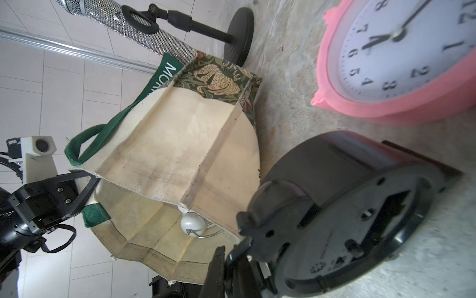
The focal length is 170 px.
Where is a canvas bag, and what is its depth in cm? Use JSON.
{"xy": [179, 154], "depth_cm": 19.2}
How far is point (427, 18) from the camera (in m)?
0.097
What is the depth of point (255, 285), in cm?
6.5
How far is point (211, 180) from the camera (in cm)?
17.0
